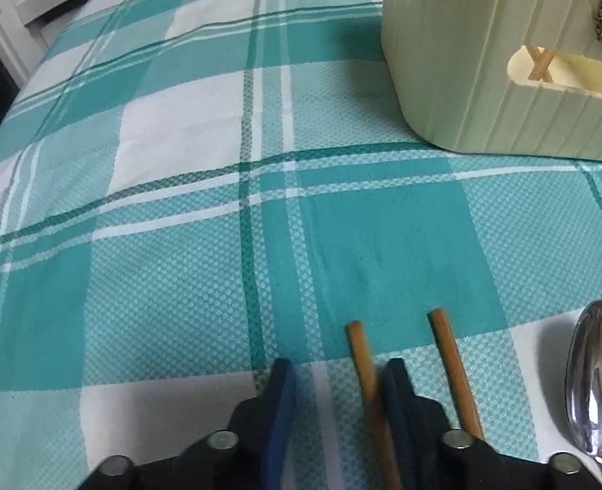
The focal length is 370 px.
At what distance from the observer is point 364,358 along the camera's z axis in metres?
0.120

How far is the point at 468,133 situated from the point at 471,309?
0.262ft

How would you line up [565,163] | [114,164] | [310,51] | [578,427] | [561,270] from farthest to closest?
1. [310,51]
2. [114,164]
3. [565,163]
4. [561,270]
5. [578,427]

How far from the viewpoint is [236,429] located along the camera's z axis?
0.266 feet

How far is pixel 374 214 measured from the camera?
0.148 m

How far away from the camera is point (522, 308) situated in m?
0.121

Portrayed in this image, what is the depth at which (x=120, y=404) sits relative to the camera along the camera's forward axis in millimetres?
121

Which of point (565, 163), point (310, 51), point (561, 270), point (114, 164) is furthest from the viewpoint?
point (310, 51)

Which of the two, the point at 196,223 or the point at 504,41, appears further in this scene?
the point at 196,223

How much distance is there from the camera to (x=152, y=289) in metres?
0.144

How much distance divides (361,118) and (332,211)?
6.0 centimetres

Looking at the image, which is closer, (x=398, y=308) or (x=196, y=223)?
(x=398, y=308)

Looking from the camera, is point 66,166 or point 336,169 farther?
point 66,166

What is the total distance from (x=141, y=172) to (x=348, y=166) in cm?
10.6

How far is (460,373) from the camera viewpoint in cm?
11.3

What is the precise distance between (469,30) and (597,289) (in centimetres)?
11.8

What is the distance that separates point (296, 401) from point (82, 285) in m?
0.112

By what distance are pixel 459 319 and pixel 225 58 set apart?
8.37 inches

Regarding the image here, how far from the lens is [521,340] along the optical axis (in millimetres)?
115

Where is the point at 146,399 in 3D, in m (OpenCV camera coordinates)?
(-0.060, 0.056, 0.121)

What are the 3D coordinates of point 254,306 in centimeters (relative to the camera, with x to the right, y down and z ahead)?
(-1.7, 2.3, 13.4)

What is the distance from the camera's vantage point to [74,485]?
0.105 meters

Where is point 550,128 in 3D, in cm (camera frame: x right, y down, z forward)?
(11.5, -5.8, 13.7)
